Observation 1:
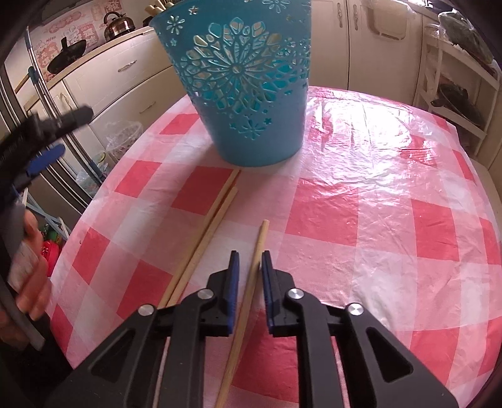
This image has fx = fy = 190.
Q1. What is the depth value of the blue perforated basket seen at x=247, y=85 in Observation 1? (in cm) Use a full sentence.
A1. The blue perforated basket seen at x=247, y=85 in Observation 1 lies at roughly 11.1 centimetres from the camera.

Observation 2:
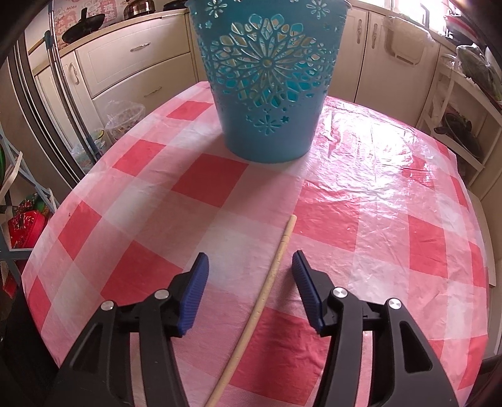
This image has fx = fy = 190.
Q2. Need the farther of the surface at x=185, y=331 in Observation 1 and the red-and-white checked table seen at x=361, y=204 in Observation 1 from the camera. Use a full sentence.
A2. Between the surface at x=185, y=331 in Observation 1 and the red-and-white checked table seen at x=361, y=204 in Observation 1, the one lying at greater depth is the red-and-white checked table seen at x=361, y=204 in Observation 1.

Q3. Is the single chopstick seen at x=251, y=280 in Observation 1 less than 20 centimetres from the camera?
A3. Yes.

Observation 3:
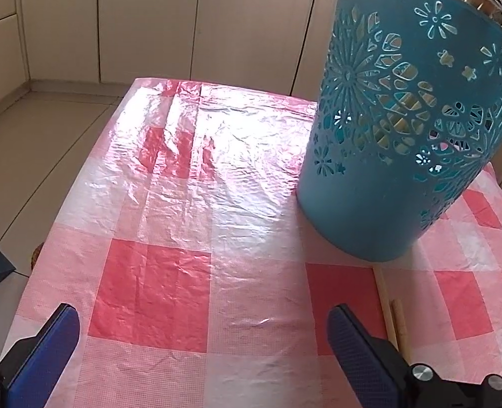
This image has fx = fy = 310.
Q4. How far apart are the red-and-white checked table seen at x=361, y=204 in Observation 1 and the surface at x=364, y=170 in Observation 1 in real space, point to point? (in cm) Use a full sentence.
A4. The 3D distance between the red-and-white checked table seen at x=361, y=204 in Observation 1 and the surface at x=364, y=170 in Observation 1 comes to 4.2 centimetres.

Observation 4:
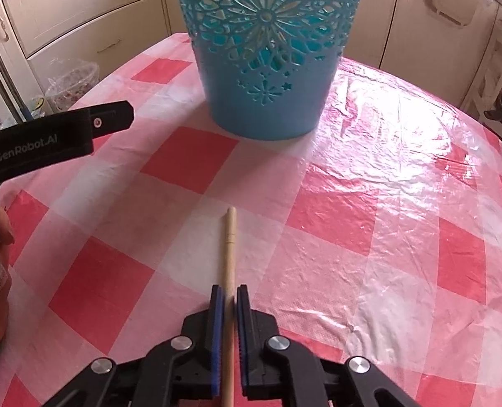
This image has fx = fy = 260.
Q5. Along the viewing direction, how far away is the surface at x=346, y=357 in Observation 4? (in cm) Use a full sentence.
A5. From where the picture was taken, the surface at x=346, y=357 in Observation 4 is about 10.5 centimetres away.

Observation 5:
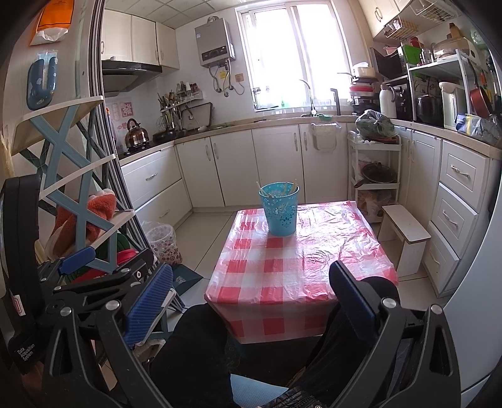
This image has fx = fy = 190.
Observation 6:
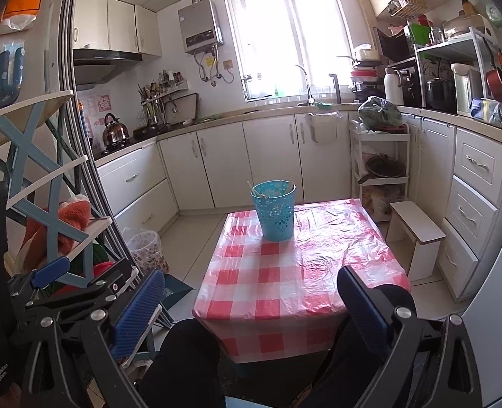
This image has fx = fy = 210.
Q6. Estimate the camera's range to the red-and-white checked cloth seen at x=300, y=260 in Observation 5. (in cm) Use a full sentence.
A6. From where the picture was taken, the red-and-white checked cloth seen at x=300, y=260 in Observation 5 is about 54.0 centimetres away.

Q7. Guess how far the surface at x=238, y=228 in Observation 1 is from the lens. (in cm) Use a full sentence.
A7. The scene depth at the surface at x=238, y=228 in Observation 1 is 14.9 centimetres.

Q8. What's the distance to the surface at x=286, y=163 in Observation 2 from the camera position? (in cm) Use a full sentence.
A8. The estimated depth of the surface at x=286, y=163 in Observation 2 from the camera is 18.3 centimetres.

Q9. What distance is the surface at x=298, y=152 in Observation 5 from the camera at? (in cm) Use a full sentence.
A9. In camera coordinates, the surface at x=298, y=152 in Observation 5 has a depth of 141.4 centimetres.

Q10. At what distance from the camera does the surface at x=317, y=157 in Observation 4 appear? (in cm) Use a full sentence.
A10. In camera coordinates, the surface at x=317, y=157 in Observation 4 has a depth of 18.4 centimetres.

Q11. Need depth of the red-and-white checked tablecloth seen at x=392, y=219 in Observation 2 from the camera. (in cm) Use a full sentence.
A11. As far as I can tell, the red-and-white checked tablecloth seen at x=392, y=219 in Observation 2 is 13.9 centimetres from the camera.

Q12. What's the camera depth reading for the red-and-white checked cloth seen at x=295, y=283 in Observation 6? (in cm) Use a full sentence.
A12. The red-and-white checked cloth seen at x=295, y=283 in Observation 6 appears at a camera distance of 48.1 centimetres.

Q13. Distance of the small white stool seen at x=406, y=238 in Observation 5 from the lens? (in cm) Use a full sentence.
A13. The z-distance from the camera to the small white stool seen at x=406, y=238 in Observation 5 is 71.2 centimetres.

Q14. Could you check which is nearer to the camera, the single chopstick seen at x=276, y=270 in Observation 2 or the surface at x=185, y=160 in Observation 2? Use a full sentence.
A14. For the single chopstick seen at x=276, y=270 in Observation 2 versus the surface at x=185, y=160 in Observation 2, closer to the camera is the single chopstick seen at x=276, y=270 in Observation 2.

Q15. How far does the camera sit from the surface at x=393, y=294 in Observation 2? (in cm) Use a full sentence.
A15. As far as I can tell, the surface at x=393, y=294 in Observation 2 is 10.2 centimetres from the camera.

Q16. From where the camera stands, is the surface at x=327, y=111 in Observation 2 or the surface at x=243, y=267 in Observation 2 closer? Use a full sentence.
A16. The surface at x=327, y=111 in Observation 2 and the surface at x=243, y=267 in Observation 2 differ in depth, and the closer of them is the surface at x=243, y=267 in Observation 2.

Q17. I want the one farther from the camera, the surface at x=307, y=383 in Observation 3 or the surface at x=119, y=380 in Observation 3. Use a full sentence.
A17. Of the surface at x=307, y=383 in Observation 3 and the surface at x=119, y=380 in Observation 3, the one farther from the camera is the surface at x=307, y=383 in Observation 3.

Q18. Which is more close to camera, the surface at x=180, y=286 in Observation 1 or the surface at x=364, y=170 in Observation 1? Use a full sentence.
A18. Between the surface at x=180, y=286 in Observation 1 and the surface at x=364, y=170 in Observation 1, the one closer to the camera is the surface at x=180, y=286 in Observation 1.

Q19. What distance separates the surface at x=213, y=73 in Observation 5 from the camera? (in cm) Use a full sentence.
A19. The surface at x=213, y=73 in Observation 5 appears at a camera distance of 168.2 centimetres.

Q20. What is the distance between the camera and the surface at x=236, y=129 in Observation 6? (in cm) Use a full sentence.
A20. The distance between the camera and the surface at x=236, y=129 in Observation 6 comes out to 146.2 centimetres.

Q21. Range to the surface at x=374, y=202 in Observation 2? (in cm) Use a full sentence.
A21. The surface at x=374, y=202 in Observation 2 has a depth from the camera of 15.1 centimetres.

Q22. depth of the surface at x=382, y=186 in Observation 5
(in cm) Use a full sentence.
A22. The distance between the lens and the surface at x=382, y=186 in Observation 5 is 110.6 centimetres.

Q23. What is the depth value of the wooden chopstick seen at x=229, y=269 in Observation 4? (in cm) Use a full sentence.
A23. As far as I can tell, the wooden chopstick seen at x=229, y=269 in Observation 4 is 13.1 centimetres from the camera.

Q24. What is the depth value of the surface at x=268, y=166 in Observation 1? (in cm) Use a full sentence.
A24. Seen from the camera, the surface at x=268, y=166 in Observation 1 lies at a depth of 18.2 centimetres.

